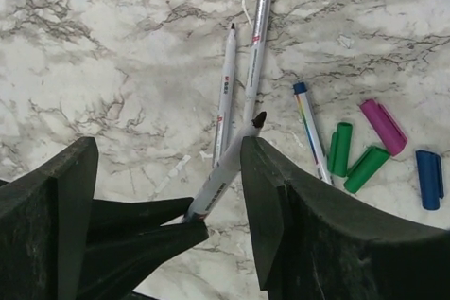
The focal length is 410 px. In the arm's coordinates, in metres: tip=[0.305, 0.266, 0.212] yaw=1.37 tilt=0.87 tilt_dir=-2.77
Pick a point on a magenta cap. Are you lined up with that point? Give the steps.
Magenta cap: at (385, 127)
Going straight down, the gripper lands at: (314, 79)
Offset right in the image ≈ 0.053 m
Offset up in the image ≈ -0.029 m
Image right, in the arm's axes = (cos(yaw), sin(yaw)) = (cos(1.37), sin(1.37)) = (0.199, 0.980)
Image up, in the arm's axes = (-sin(yaw), cos(yaw)) = (-0.980, 0.199)
Move = offset right × image right + offset up × image up = 0.053 × (0.199, 0.980) + (-0.029) × (-0.980, 0.199) = (0.039, 0.046) m
Target = tip + move = (0.305, 0.266) + (0.039, 0.046) = (0.344, 0.312) m
Distance to move = √(0.039² + 0.046²) = 0.060 m
Lined up (within 0.02 m)? 0.060 ≥ 0.02, so no
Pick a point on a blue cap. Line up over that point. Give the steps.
Blue cap: at (429, 180)
Going straight down, the gripper lands at: (314, 79)
Offset right in the image ≈ 0.083 m
Offset up in the image ≈ -0.063 m
Image right, in the arm's axes = (cos(yaw), sin(yaw)) = (cos(1.37), sin(1.37)) = (0.199, 0.980)
Image up, in the arm's axes = (-sin(yaw), cos(yaw)) = (-0.980, 0.199)
Move = offset right × image right + offset up × image up = 0.083 × (0.199, 0.980) + (-0.063) × (-0.980, 0.199) = (0.078, 0.069) m
Target = tip + move = (0.305, 0.266) + (0.078, 0.069) = (0.383, 0.335) m
Distance to move = √(0.078² + 0.069²) = 0.104 m
Already lined up (within 0.02 m)? 0.104 ≥ 0.02, so no
